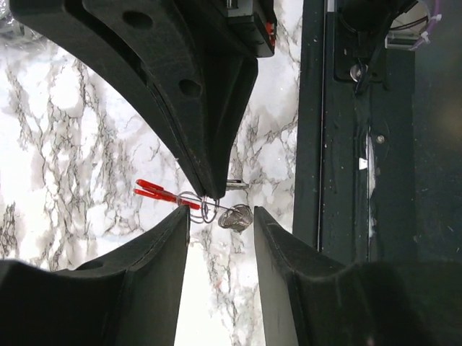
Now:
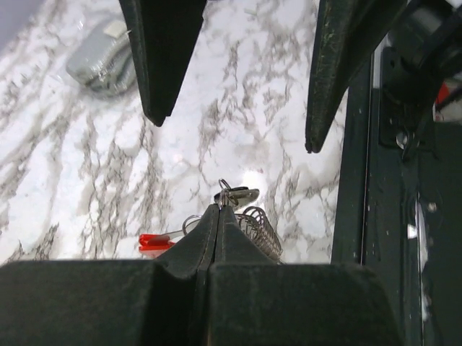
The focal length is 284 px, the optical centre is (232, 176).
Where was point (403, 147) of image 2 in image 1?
[356, 80]
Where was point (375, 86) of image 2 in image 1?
[329, 10]
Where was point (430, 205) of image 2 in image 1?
[379, 137]
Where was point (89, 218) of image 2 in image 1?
[48, 192]
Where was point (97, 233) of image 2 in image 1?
[61, 205]
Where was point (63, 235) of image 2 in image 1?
[24, 213]
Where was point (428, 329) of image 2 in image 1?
[373, 243]
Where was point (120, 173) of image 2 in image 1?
[68, 138]
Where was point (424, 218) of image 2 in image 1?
[373, 149]
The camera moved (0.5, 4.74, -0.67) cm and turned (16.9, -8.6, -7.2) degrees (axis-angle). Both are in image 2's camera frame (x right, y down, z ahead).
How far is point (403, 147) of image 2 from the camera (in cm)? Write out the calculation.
Same point in image 1: (356, 80)
Lens distortion: small
With the camera's turn undone = (356, 80) rotated by (-16.9, 8.6, 7.2) degrees = (410, 182)
Parallax in y = 182 − 147 = 35 px
Pixels from centre = 182 − 176 = 6 px
Depth = (focal length × move down − pixels from centre × move ahead) / parallax = (284 × 4.74 − 6 × (-0.67)) / 35 = (1346.16 − (-4.02)) / 35 = 1350.18 / 35 = 38.6 cm
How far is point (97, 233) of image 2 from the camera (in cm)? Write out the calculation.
Same point in image 1: (61, 205)
Lens distortion: small
With the camera's turn undone = (61, 205) rotated by (-16.9, 8.6, 7.2) degrees = (99, 269)
Parallax in y = 269 − 233 = 36 px
Pixels from centre = 269 − 176 = 93 px
Depth = (focal length × move down − pixels from centre × move ahead) / parallax = (284 × 4.74 − 93 × (-0.67)) / 36 = (1346.16 − (-62.31)) / 36 = 1408.47 / 36 = 39.1 cm
